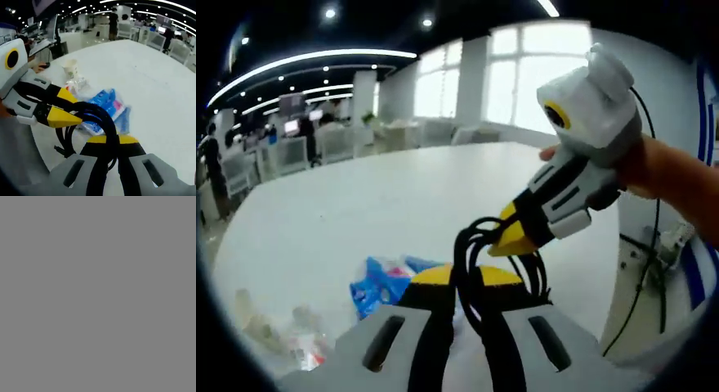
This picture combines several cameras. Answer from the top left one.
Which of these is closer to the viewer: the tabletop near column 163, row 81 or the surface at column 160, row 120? The surface at column 160, row 120
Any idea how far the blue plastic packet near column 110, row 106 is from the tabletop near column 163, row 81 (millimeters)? ~332 mm
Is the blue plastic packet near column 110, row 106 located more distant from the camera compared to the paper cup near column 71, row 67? No
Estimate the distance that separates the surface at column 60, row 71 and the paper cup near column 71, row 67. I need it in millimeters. ~172 mm
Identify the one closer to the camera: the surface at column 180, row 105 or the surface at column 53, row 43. The surface at column 180, row 105
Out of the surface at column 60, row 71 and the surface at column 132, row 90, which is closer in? The surface at column 132, row 90
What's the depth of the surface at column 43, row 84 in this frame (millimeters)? ~124 mm
